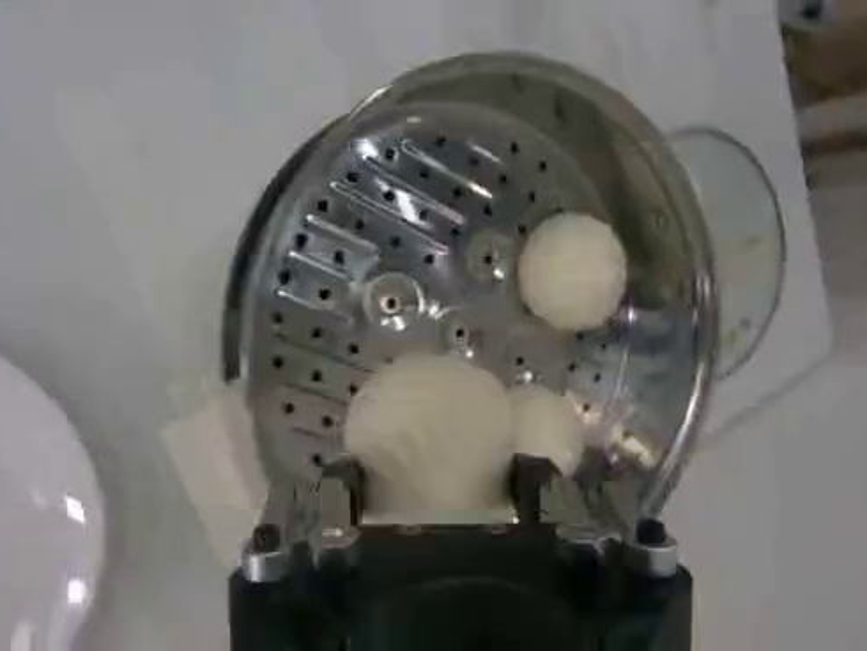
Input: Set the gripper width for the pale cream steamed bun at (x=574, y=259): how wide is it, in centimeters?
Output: ~6.6 centimetres
